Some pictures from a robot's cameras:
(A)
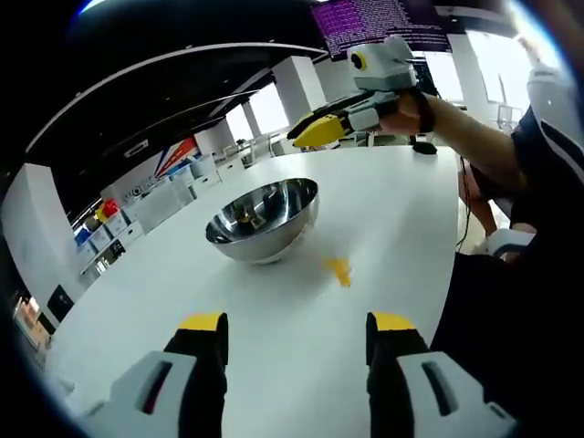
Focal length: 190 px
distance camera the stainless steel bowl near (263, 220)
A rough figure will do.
The camera is 374 millimetres from the stainless steel bowl near (263, 220).
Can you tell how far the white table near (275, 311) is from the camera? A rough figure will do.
Depth: 233 millimetres.
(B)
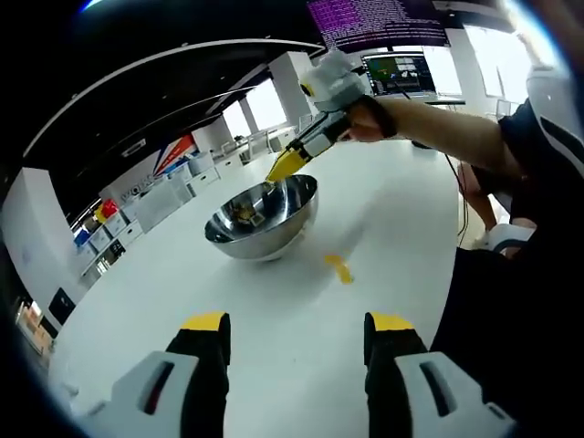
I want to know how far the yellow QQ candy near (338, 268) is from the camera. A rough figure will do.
261 millimetres from the camera.
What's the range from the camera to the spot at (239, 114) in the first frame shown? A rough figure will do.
Its depth is about 5560 millimetres.
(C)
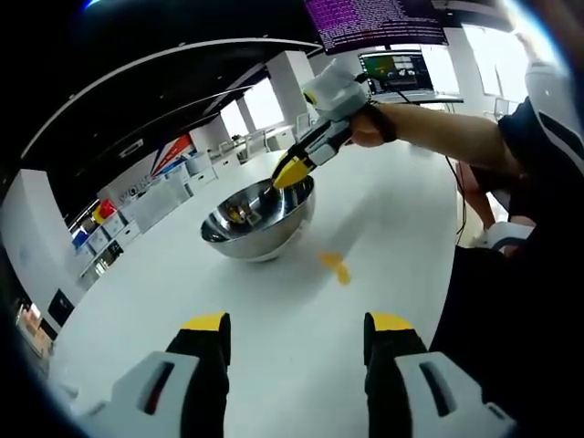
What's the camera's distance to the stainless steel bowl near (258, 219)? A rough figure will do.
Roughly 366 millimetres.
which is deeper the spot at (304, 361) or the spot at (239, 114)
That would be the spot at (239, 114).
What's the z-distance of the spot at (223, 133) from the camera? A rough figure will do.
The depth is 5982 millimetres.
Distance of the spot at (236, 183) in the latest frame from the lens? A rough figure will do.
I'd say 837 millimetres.
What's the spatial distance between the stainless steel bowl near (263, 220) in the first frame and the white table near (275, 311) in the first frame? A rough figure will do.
My estimate is 190 millimetres.
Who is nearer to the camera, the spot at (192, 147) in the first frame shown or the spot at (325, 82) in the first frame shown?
The spot at (325, 82) in the first frame shown, I think.
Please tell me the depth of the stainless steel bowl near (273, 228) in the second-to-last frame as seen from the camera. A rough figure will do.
It's 230 millimetres away.
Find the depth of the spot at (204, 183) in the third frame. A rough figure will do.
The depth is 2302 millimetres.
